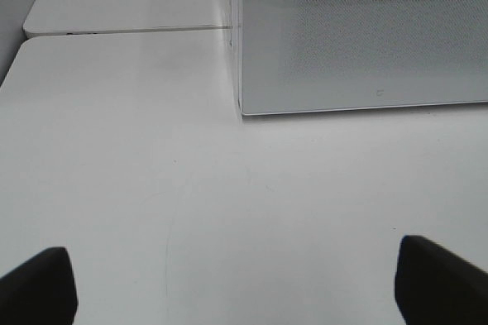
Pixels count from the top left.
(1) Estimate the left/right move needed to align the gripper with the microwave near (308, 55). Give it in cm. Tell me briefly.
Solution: It comes to 8.8cm to the right.
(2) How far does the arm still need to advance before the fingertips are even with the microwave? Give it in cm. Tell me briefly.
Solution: 38.3cm from the fingertips.
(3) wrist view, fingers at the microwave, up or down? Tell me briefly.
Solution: Camera frame says up.
